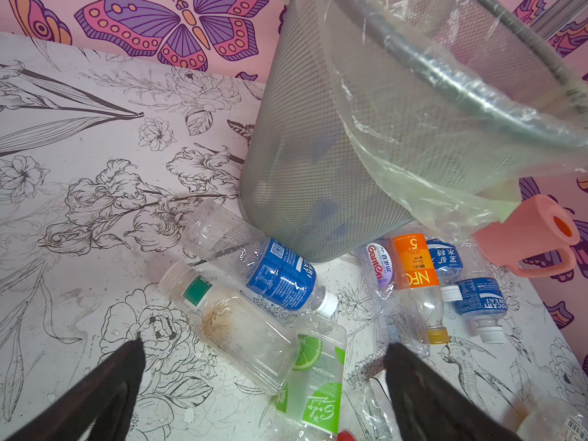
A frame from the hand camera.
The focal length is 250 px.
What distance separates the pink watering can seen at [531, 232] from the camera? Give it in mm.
508 mm.

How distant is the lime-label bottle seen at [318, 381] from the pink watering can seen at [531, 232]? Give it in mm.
493 mm.

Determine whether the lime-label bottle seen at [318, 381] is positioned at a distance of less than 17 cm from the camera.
No.

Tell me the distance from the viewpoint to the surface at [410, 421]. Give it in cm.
8.9 cm.

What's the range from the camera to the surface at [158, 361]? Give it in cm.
25.3 cm.

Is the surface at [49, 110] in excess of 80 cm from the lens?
No.

